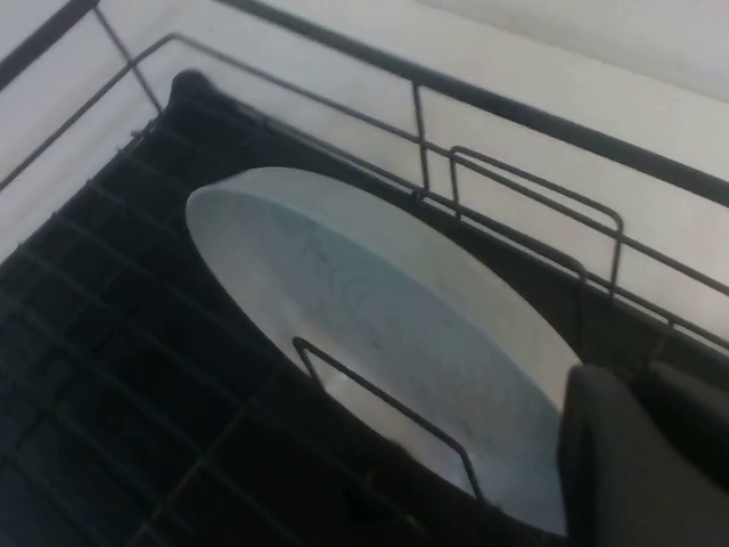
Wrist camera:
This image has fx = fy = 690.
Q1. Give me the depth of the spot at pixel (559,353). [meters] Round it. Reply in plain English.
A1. Seen from the camera, the spot at pixel (559,353) lies at a depth of 0.18 metres.

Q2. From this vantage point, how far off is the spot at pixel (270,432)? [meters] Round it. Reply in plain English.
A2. In camera coordinates, the spot at pixel (270,432) has a depth of 0.36 metres.

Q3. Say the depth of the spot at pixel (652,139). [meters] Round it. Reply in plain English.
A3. From where the picture was taken, the spot at pixel (652,139) is about 0.41 metres away.

